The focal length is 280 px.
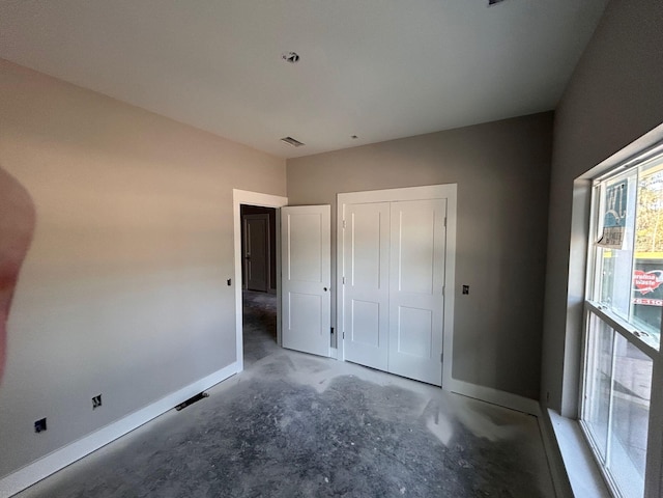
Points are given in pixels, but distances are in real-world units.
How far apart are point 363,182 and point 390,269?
107cm

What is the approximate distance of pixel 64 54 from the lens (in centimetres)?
159

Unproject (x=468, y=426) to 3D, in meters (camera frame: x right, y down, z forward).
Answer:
(1.13, 1.47, 2.28)

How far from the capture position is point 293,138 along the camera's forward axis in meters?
3.00

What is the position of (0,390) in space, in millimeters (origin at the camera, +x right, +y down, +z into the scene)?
(-1993, 852, 1663)

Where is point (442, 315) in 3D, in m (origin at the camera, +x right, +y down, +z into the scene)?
(1.14, 0.69, 2.84)

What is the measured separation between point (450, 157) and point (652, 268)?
6.37 ft

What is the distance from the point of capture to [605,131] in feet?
4.07

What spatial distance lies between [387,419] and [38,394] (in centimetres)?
251

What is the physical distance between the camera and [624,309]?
1.31 metres

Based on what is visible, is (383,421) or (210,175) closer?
(383,421)

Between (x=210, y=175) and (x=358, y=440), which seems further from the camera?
(x=210, y=175)

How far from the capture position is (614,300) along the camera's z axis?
56.1 inches

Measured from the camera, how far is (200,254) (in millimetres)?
2812

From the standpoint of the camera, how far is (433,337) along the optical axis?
9.52 feet

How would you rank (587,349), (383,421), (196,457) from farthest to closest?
1. (383,421)
2. (196,457)
3. (587,349)

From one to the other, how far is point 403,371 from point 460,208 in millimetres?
1876

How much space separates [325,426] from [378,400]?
0.62m

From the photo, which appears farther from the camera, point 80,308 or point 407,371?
point 407,371

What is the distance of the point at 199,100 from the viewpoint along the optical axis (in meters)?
2.14

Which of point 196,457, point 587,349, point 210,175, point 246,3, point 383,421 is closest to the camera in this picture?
point 246,3

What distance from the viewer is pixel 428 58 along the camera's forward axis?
1.63 meters

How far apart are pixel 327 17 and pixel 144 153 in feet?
6.17
